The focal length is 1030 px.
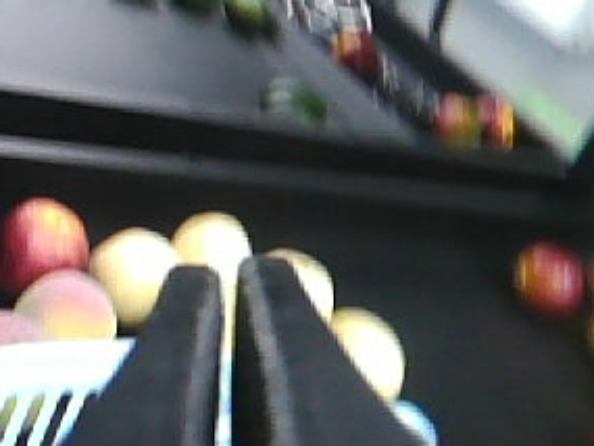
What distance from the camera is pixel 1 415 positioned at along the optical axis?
0.59 m

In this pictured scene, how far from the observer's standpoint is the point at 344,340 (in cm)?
88.9

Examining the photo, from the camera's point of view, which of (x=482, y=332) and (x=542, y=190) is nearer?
(x=482, y=332)

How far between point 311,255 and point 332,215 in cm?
7.0

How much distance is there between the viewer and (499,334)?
1.14 m

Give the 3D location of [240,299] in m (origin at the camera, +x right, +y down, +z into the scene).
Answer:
(-0.006, 0.008, 0.110)

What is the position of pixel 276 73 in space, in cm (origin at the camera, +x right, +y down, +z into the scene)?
(-3.0, -21.6, 149.6)

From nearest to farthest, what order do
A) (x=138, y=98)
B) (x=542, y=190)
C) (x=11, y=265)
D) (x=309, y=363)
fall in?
(x=309, y=363)
(x=11, y=265)
(x=138, y=98)
(x=542, y=190)

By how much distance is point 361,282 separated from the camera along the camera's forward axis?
1107 millimetres

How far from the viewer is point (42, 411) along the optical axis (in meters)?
0.59

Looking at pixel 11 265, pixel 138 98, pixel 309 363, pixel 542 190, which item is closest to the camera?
pixel 309 363

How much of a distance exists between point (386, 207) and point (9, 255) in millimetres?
503

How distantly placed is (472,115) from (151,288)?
789mm

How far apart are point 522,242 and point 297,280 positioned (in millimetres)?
1276

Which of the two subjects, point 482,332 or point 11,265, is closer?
point 11,265

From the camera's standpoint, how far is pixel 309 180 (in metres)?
1.11

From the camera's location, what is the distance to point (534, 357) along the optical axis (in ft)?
3.72

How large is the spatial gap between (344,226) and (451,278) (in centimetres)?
13.3

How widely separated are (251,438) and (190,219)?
37.14 inches

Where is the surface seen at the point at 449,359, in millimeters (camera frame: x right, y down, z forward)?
(147, 131, 1053)

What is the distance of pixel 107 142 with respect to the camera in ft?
3.45

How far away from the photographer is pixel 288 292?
0.360 feet

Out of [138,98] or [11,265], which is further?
[138,98]
